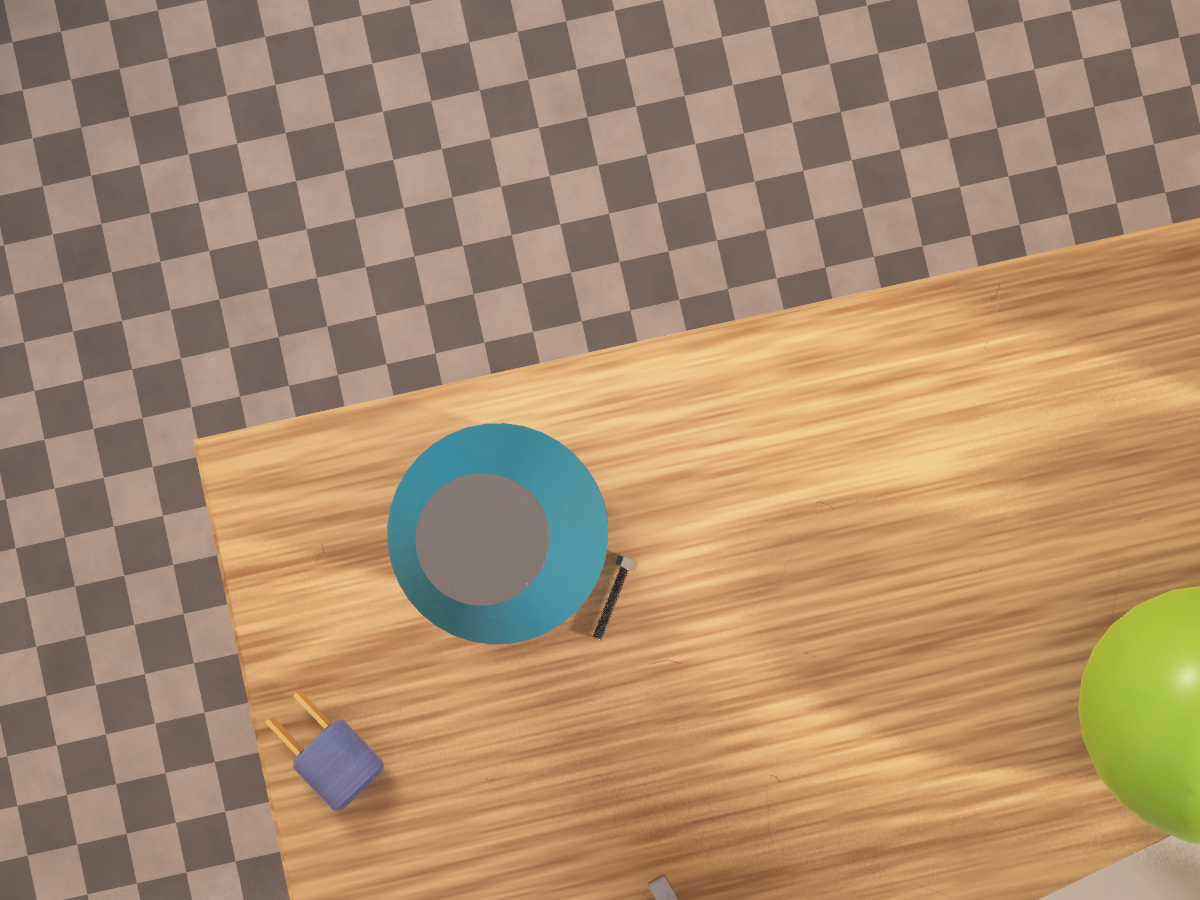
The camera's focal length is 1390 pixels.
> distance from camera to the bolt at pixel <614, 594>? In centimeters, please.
46.6cm.
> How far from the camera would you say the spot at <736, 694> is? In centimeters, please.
47.0cm.
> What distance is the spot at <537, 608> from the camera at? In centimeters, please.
34.7cm.
